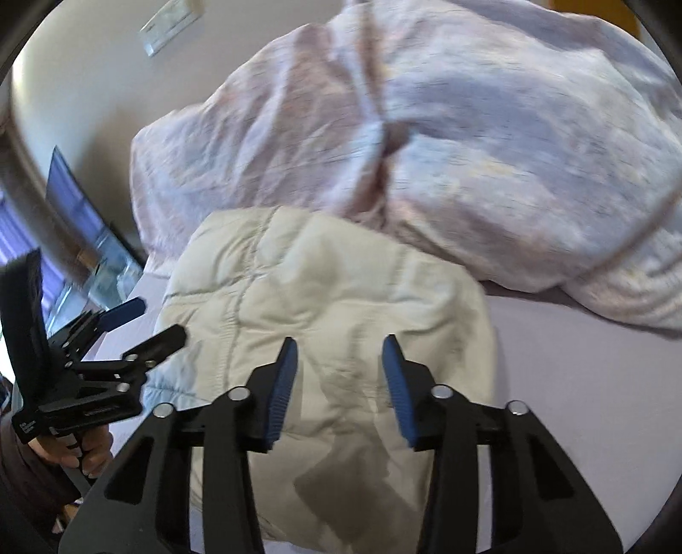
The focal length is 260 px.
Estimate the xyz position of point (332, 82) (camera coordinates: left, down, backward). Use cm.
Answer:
(0.9, -21.4, -23.6)

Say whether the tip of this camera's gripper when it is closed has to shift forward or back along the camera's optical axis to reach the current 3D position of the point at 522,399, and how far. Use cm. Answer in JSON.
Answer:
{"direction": "forward", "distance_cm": 5.5}

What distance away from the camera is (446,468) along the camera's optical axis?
47mm

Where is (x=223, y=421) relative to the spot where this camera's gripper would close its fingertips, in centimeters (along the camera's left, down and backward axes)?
(3.5, 0.6, 6.7)

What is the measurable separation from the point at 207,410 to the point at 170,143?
40.4 centimetres

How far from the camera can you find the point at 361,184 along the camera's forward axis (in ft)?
0.905

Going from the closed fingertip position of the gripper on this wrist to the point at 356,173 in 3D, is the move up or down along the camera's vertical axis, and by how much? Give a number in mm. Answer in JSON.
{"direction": "up", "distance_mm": 147}

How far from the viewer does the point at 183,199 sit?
1.141 ft

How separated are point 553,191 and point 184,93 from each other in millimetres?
602

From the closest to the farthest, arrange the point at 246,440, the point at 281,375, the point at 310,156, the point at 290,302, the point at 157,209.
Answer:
the point at 246,440, the point at 281,375, the point at 290,302, the point at 310,156, the point at 157,209

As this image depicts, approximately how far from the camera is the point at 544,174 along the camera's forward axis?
0.176 m

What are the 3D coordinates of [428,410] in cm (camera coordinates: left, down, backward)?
(-2.8, 4.2, -7.2)

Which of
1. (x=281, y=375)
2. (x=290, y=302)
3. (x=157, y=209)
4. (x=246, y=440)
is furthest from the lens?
(x=157, y=209)

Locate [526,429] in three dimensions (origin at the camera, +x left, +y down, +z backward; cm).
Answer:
(-5.5, 4.6, -5.3)

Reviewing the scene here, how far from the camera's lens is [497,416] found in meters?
0.065

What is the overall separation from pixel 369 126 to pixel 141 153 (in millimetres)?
407

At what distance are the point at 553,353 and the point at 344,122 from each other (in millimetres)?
338

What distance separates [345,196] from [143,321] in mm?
423

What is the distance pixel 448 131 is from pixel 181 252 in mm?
462

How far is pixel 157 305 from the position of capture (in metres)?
0.405

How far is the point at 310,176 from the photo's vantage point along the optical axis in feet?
0.949

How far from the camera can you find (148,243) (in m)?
0.454

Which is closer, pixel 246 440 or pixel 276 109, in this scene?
pixel 246 440

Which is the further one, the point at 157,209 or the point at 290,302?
the point at 157,209

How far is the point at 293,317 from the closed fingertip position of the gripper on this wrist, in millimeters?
48

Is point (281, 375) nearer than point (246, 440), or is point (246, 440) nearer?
point (246, 440)

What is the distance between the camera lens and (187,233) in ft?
1.280
